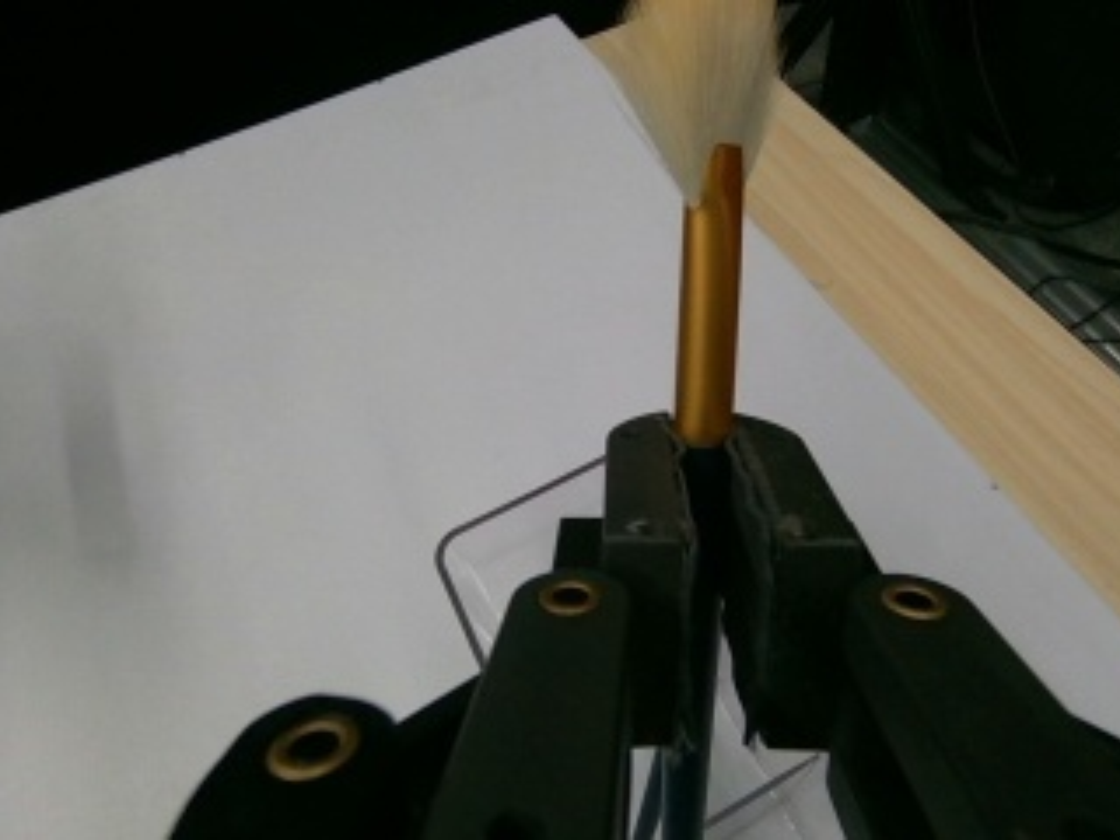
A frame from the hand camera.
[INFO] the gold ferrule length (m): 0.036
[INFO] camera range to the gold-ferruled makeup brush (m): 0.088
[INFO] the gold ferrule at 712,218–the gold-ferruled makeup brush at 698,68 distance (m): 0.017
